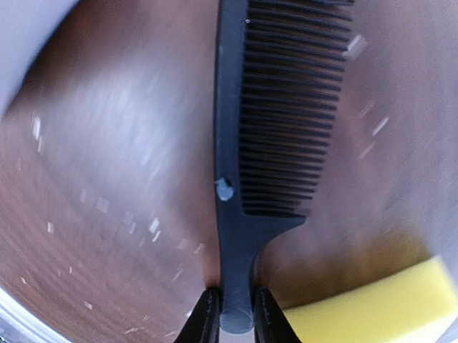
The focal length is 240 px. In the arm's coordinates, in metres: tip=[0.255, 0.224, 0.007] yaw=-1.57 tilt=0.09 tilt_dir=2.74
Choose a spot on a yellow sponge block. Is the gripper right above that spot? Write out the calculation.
Yellow sponge block: at (409, 306)
Spot straight below the gripper: (236, 299)
Gap right in the picture ≈ 0.068 m
Gap up in the picture ≈ 0.013 m (measured in the arm's xy plane; from this camera angle, the point appears below the landing spot)
Picture right, in the arm's axes = (cos(yaw), sin(yaw)) = (cos(-1.57), sin(-1.57)) = (0.001, -1.000)
Picture up, in the arm's axes = (-sin(yaw), cos(yaw)) = (1.000, 0.001)
Move = gap right × picture right + gap up × picture up = 0.068 × (0.001, -1.000) + 0.013 × (1.000, 0.001) = (0.013, -0.068) m
Target = tip + move = (0.255, 0.224) + (0.013, -0.068) = (0.268, 0.156) m
Length of the move = √(0.013² + (-0.068)²) = 0.069 m
Lined up (within 0.02 m)? 0.069 ≥ 0.02, so no
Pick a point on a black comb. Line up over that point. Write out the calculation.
Black comb: at (280, 58)
Spot straight below the gripper: (236, 299)
Gap right in the picture ≈ 0.010 m
Gap up in the picture ≈ 0.090 m
Picture right, in the arm's axes = (cos(yaw), sin(yaw)) = (cos(-1.57), sin(-1.57)) = (0.001, -1.000)
Picture up, in the arm's axes = (-sin(yaw), cos(yaw)) = (1.000, 0.001)
Move = gap right × picture right + gap up × picture up = 0.010 × (0.001, -1.000) + 0.090 × (1.000, 0.001) = (0.090, -0.010) m
Target = tip + move = (0.255, 0.224) + (0.090, -0.010) = (0.345, 0.214) m
Length of the move = √(0.090² + (-0.010)²) = 0.091 m
Lined up to begin with (within 0.02 m)? 0.091 ≥ 0.02, so no
